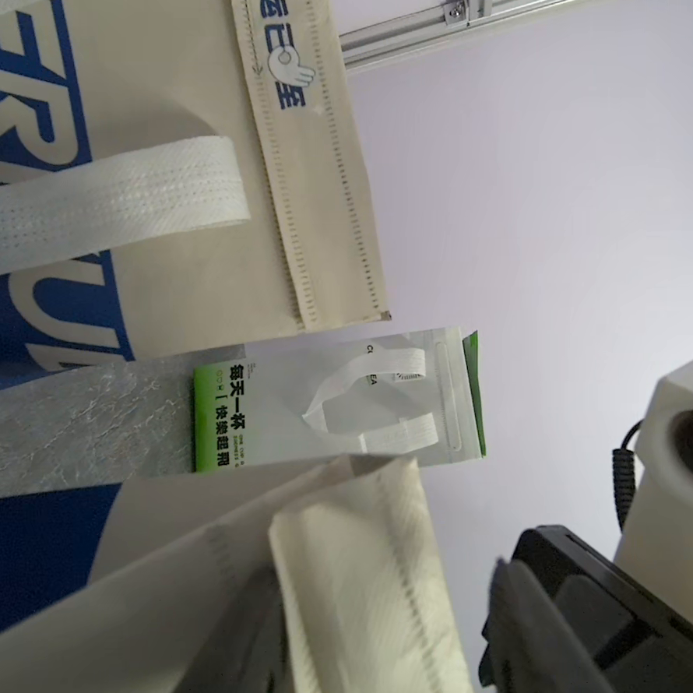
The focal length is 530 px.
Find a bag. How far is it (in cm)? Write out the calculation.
Position in the image: (385, 396)
Edge pixels: (195, 414), (478, 393)
Apparent size = √((478 - 195)² + (414 - 393)²) = 284 px
Real size ≈ 26.9 cm
Distance from the camera = focal length · real size / apparent size = 530 · 26.9 / 284 = 50.2 cm
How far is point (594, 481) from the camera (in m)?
0.690
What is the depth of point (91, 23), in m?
0.168
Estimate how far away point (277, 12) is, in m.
0.182
